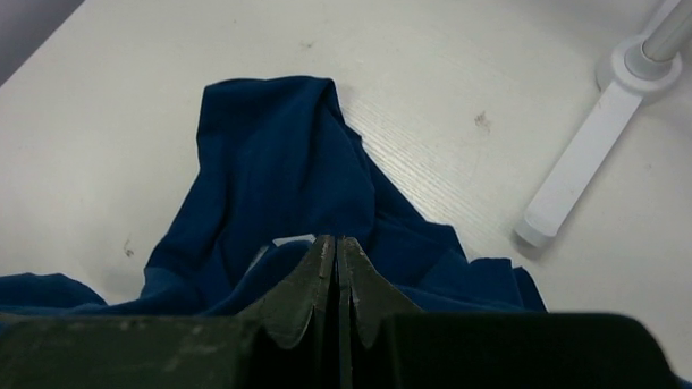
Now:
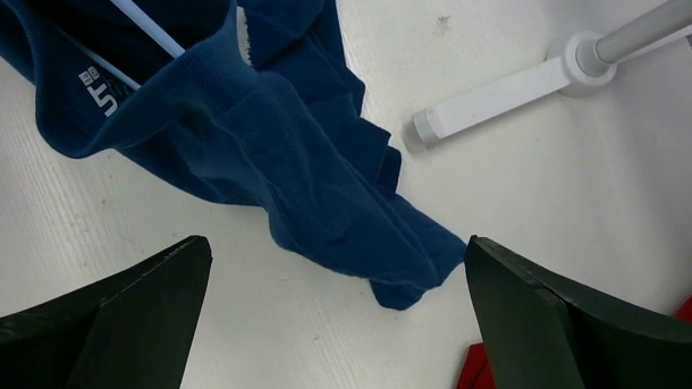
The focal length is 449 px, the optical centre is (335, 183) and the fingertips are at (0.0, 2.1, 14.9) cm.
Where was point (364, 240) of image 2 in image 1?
out of view
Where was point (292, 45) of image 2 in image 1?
[371, 238]
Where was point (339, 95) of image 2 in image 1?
[442, 254]
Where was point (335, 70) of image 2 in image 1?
[420, 235]
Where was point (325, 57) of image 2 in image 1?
[402, 227]
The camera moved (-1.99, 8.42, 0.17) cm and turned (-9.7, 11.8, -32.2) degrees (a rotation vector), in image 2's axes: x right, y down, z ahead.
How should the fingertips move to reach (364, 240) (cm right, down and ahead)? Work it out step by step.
Match in image 1: out of view, so can't triangulate
Depth by eye ≈ 17.3 cm
Right of the camera = (x − centre x) × depth ÷ focal length = (364 − 335) × 17.3 ÷ 449 = 1.1 cm
Down from the camera = (y − centre y) × depth ÷ focal length = (240 − 183) × 17.3 ÷ 449 = 2.2 cm
From the fingertips = (right, down, depth) − fingertips = (1.1, 2.2, 17.3) − (0.0, 2.1, 14.9) = (1.1, 0.1, 2.4) cm
Is that point where the fingertips would close? no
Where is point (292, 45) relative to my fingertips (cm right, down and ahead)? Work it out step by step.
Match in image 1: (371, 238)
Lens distortion: small
Without the rotation = (371, 238) rotated by (9.7, -11.8, 32.2) degrees = (269, 151)
Disparity in y = 151 − 45 = 106 px
Pixels from centre = 151 − 183 = -32 px
Depth = (focal length × move down − pixels from centre × move ahead) ÷ disparity = (449 × 8.42 − (-32) × 0.17) ÷ 106 = (3780.58 − (-5.44)) ÷ 106 = 3786.02 ÷ 106 = 35.7 cm
Right of the camera = (x − centre x) × depth ÷ focal length = (292 − 335) × 35.7 ÷ 449 = -3.4 cm
Down from the camera = (y − centre y) × depth ÷ focal length = (45 − 183) × 35.7 ÷ 449 = -11.0 cm
From the fingertips = (right, down, depth) − fingertips = (-3.4, -11.0, 35.7) − (0.0, 2.1, 14.9) = (-3.4, -13.1, 20.8) cm
Is that point where the fingertips would close? no
